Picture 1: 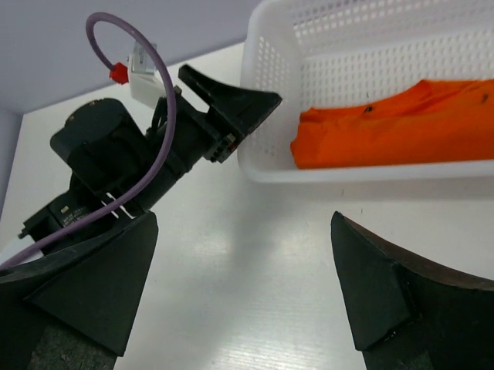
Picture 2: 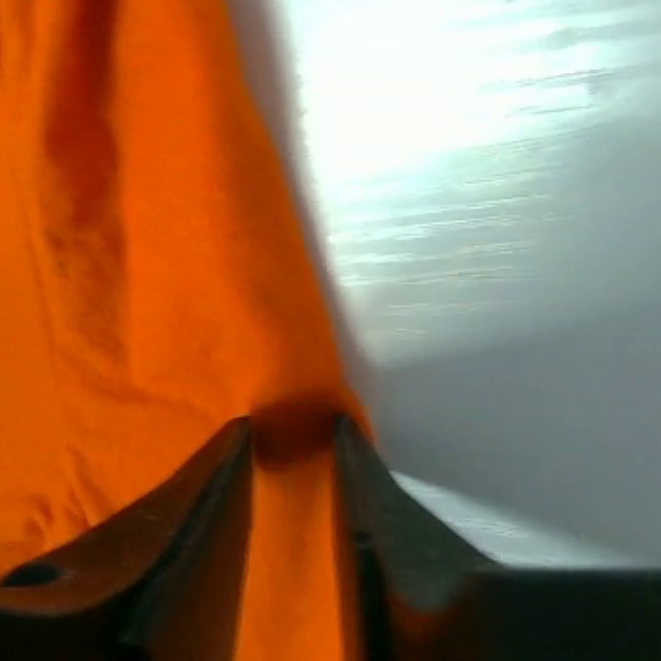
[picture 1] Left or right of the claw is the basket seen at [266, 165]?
right
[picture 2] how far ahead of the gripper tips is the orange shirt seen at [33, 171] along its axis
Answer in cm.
3.9
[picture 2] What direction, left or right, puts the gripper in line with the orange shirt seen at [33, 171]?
left
